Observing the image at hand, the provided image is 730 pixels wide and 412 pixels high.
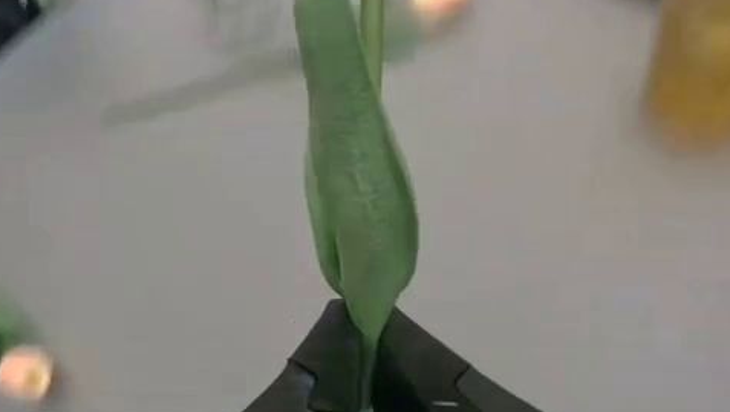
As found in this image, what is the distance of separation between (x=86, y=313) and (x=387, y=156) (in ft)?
1.154

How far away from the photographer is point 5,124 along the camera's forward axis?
46.9 cm

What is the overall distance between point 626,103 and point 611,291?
11.9 cm

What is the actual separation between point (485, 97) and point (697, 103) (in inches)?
4.50

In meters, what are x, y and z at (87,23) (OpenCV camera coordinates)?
(-0.288, -0.189, 0.499)

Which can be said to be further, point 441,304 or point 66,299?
point 66,299

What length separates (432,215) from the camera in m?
0.307

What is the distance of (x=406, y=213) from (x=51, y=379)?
1.198 ft

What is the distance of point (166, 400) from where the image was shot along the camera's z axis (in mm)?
304

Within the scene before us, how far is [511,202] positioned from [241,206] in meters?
0.184

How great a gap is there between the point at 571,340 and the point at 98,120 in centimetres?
42.1

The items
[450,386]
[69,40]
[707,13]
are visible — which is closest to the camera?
[450,386]

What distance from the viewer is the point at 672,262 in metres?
0.259

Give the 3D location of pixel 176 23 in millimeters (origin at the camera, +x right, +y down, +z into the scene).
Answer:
(-179, -173, 465)

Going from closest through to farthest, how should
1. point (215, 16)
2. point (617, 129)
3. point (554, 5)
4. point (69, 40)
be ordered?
point (617, 129)
point (554, 5)
point (215, 16)
point (69, 40)

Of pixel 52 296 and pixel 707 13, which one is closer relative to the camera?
pixel 707 13

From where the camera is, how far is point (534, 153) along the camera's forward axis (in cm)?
30.8

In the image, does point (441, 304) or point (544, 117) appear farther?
point (544, 117)

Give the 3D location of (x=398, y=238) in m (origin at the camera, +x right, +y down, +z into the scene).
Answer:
(0.006, 0.006, 0.091)

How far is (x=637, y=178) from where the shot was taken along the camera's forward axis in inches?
11.23

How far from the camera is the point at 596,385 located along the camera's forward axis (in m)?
0.241

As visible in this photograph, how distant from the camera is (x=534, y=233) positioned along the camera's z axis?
28.5 cm

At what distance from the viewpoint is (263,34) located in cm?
42.9
